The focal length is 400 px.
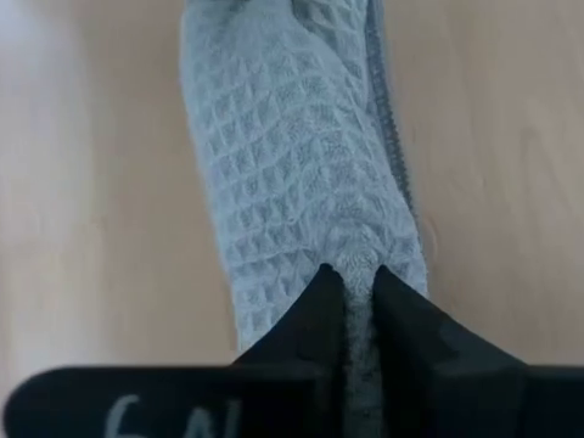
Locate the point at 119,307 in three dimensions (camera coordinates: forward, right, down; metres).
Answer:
(0.155, -0.065, 0.034)

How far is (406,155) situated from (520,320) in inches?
2.43

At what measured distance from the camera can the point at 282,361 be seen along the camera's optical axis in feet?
0.195

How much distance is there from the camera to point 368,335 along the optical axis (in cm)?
8.9

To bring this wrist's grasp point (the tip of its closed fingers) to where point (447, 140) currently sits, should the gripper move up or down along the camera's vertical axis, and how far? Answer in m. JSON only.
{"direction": "up", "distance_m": 0.044}

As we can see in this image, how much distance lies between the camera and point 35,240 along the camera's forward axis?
168 mm

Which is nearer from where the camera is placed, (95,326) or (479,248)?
(479,248)

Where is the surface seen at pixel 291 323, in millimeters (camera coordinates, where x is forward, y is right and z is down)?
(72, 0, 19)

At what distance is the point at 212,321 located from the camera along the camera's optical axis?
0.143 metres

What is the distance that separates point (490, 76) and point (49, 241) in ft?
0.578

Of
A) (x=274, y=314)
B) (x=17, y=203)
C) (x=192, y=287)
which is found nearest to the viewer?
(x=274, y=314)

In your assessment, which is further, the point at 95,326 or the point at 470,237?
the point at 95,326

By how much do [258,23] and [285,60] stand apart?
1.8 centimetres

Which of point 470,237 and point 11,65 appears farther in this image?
point 11,65

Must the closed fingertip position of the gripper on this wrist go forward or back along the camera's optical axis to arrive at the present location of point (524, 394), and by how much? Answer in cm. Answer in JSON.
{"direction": "back", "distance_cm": 7.4}

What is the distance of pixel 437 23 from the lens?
0.128m

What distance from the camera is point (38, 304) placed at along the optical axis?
16.6 centimetres

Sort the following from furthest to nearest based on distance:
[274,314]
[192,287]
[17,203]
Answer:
[17,203] → [192,287] → [274,314]

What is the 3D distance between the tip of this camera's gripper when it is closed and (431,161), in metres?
0.049

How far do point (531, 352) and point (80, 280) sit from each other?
0.162m

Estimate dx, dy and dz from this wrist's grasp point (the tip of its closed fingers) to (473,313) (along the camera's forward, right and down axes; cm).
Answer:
(1.0, 3.8, 1.1)

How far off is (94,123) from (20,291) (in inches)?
2.96

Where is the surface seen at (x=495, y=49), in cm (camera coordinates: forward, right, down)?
(12.2, 6.6, -5.5)

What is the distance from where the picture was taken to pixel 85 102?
16.5 centimetres

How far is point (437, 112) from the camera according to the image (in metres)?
0.126

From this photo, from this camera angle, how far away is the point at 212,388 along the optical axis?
3.6cm

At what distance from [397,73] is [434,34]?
18 millimetres
